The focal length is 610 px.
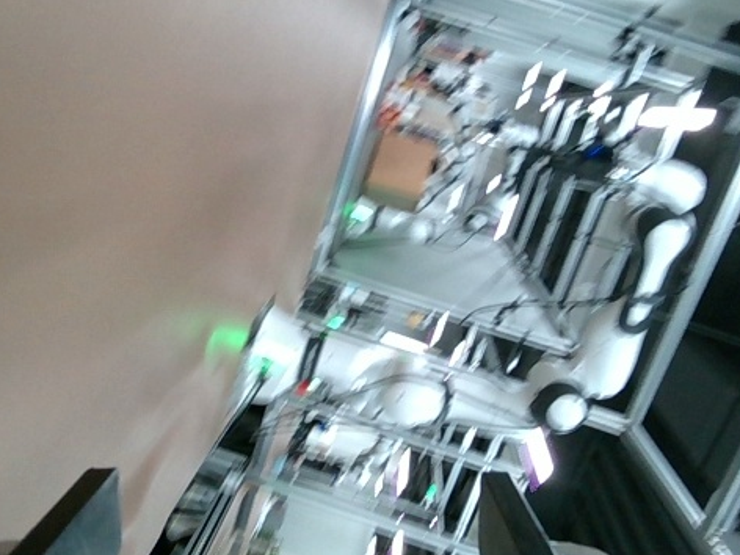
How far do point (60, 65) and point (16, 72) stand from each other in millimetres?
37

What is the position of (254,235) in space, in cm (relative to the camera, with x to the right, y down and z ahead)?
(-19.1, -6.9, 99.9)

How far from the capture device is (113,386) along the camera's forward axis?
57.3 cm

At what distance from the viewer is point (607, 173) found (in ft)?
3.956

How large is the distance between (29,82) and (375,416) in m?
1.084

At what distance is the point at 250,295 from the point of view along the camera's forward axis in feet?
3.688

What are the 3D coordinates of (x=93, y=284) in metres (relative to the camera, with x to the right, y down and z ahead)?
(-0.214, 0.005, 0.459)

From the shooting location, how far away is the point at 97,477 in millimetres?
141

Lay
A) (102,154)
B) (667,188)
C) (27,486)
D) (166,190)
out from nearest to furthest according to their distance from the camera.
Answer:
(102,154), (27,486), (166,190), (667,188)

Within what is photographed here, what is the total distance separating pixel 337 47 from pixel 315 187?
42.1 centimetres

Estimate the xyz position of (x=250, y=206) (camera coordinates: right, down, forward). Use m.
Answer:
(-0.178, -0.106, 0.892)

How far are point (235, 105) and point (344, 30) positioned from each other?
64.0 cm

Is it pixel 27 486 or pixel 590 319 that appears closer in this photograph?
pixel 27 486

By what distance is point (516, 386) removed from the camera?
4.354 feet

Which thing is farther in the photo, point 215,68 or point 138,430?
point 138,430

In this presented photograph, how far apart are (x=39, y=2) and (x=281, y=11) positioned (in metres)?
0.470

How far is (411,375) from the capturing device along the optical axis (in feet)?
4.209

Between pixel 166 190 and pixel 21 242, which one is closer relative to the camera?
pixel 21 242

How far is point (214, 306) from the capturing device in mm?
870

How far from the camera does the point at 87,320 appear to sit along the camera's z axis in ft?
1.533

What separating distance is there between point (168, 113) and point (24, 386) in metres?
0.238

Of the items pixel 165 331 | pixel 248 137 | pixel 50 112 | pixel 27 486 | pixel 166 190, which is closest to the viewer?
pixel 50 112

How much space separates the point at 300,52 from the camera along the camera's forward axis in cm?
89.4
